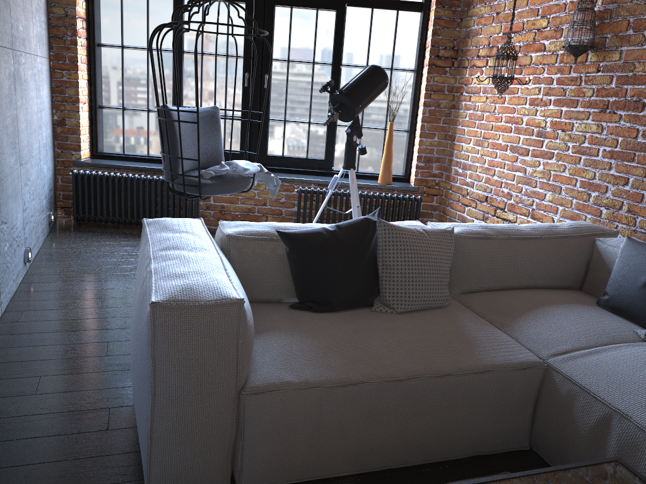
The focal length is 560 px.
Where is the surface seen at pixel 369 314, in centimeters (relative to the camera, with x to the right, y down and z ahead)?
(19, 27, 221)

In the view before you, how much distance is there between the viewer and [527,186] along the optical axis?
12.6ft

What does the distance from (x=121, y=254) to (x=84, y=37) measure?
2.01 metres

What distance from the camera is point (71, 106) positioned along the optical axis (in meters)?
4.72

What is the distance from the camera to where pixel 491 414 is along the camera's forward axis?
197 centimetres

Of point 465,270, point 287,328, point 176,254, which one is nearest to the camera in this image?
point 176,254

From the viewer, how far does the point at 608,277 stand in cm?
271

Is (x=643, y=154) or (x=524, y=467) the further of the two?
(x=643, y=154)

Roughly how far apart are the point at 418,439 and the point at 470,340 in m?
0.42

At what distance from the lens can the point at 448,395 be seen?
189cm

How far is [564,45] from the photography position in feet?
10.9

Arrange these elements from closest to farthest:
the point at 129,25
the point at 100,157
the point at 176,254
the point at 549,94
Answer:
the point at 176,254 → the point at 549,94 → the point at 100,157 → the point at 129,25

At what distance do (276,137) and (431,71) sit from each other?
3820 centimetres

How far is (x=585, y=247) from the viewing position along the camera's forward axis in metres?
2.84

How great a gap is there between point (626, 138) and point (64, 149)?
4272mm

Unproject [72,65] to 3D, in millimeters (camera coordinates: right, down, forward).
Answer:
(-2077, -1496, 4633)

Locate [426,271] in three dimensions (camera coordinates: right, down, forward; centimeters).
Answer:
(43, 11, 231)

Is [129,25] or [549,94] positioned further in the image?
[129,25]

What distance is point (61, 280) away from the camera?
11.3 ft

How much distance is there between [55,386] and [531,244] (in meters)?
2.24

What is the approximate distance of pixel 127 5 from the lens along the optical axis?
37.9m

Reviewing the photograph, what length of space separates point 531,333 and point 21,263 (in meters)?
2.90

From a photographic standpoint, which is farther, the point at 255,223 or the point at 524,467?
the point at 255,223
